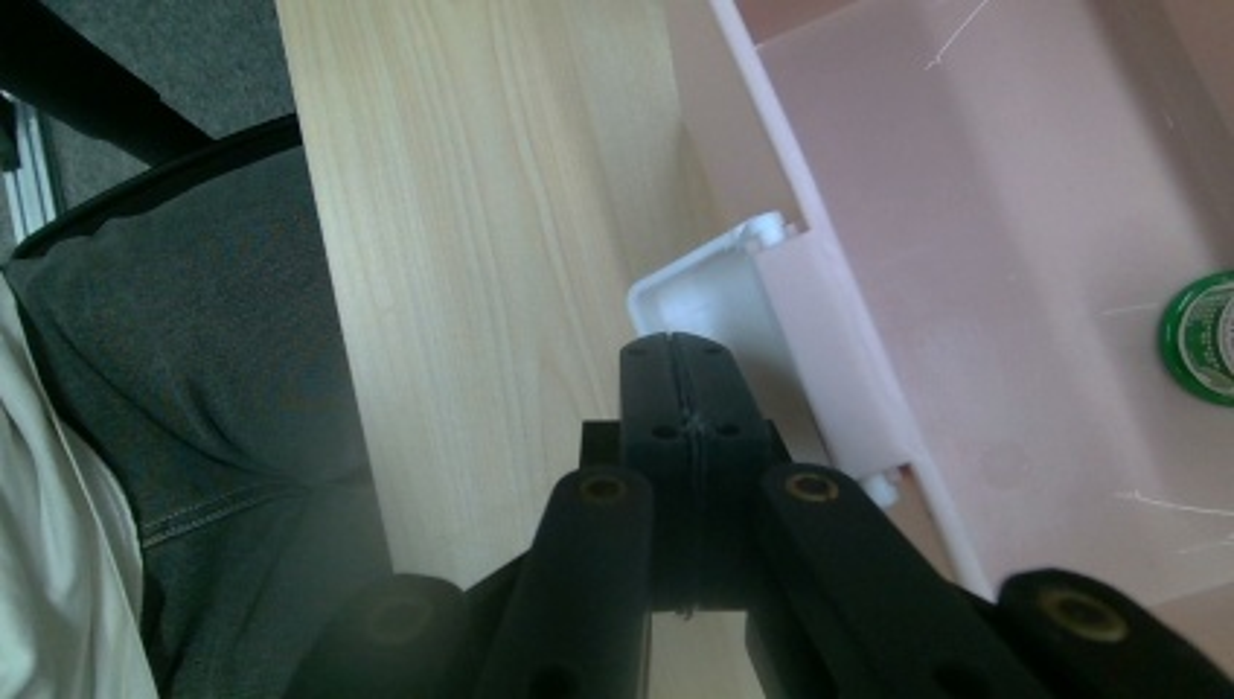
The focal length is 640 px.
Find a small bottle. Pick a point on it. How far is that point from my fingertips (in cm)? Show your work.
Where the fingertips would meet: at (665, 386), depth ~ 11.2 cm
Small bottle: at (1197, 321), depth ~ 17.4 cm
Forward = object depth - fingertip depth = 17.4 - 11.2 = 6.2 cm
Right of the fingertips ~ 15.3 cm
Down from the fingertips ~ -1.4 cm
Straight-line distance = sqrt(forward**2 + right**2 + down**2) = sqrt(6.2**2 + 15.3**2 + (-1.4)**2) = 16.6 cm
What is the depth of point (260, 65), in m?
0.956
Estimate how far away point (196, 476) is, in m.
0.316
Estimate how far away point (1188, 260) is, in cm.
18.6
